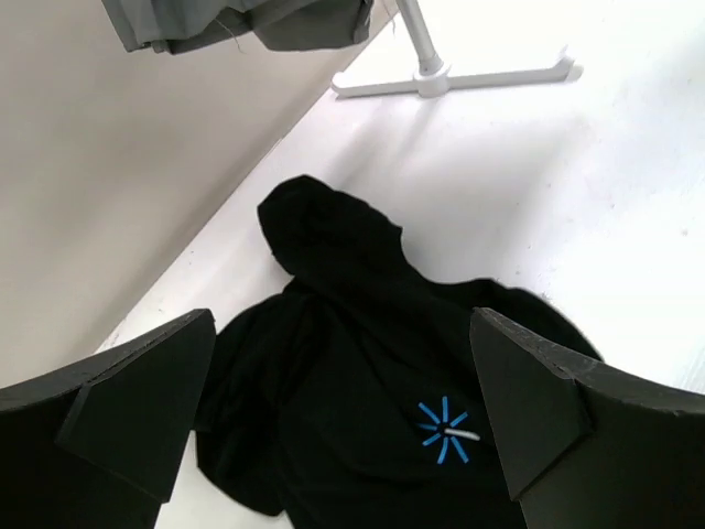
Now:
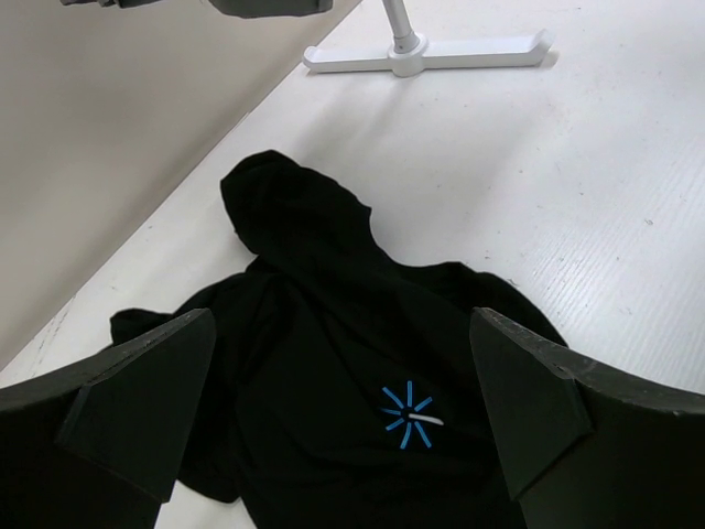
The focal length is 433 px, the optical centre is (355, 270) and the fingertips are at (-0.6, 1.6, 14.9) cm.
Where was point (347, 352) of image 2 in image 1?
[383, 369]
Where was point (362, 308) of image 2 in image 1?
[396, 325]
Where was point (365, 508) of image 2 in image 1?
[405, 522]
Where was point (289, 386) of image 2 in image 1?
[327, 403]
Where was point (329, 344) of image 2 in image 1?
[365, 361]
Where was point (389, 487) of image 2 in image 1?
[428, 502]
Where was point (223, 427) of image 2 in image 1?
[265, 442]
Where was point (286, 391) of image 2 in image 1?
[326, 408]
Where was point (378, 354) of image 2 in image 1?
[413, 370]
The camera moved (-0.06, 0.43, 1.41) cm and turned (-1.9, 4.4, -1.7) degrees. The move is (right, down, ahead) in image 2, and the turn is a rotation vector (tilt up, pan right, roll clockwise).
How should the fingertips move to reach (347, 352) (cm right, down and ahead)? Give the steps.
Match in image 1: (383, 369)
Lens distortion: small
With the camera's turn undone = (383, 369) rotated by (1.9, -4.4, 1.7) degrees = (347, 354)
Parallax in y = 354 - 352 = 2 px, too small to triangulate
Depth ≈ 33.9 cm
Right of the camera = (x - centre x) · depth / focal length = (347 - 355) · 33.9 / 433 = -0.6 cm
Down from the camera = (y - centre y) · depth / focal length = (352 - 270) · 33.9 / 433 = 6.4 cm
Offset = (right, down, depth) - fingertips = (-0.6, 6.4, 33.9) - (-0.6, 1.6, 14.9) = (0.0, 4.8, 19.0) cm
Is that point where the fingertips would close? no
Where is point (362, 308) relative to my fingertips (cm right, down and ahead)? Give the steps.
Match in image 1: (396, 325)
Lens distortion: small
With the camera's turn undone = (396, 325) rotated by (1.9, -4.4, 1.7) degrees = (361, 311)
Parallax in y = 311 - 308 = 3 px, too small to triangulate
Depth ≈ 36.2 cm
Right of the camera = (x - centre x) · depth / focal length = (362 - 355) · 36.2 / 433 = 0.6 cm
Down from the camera = (y - centre y) · depth / focal length = (308 - 270) · 36.2 / 433 = 3.2 cm
Offset = (right, down, depth) - fingertips = (0.6, 3.2, 36.2) - (-0.6, 1.6, 14.9) = (1.2, 1.6, 21.3) cm
Is that point where the fingertips would close? no
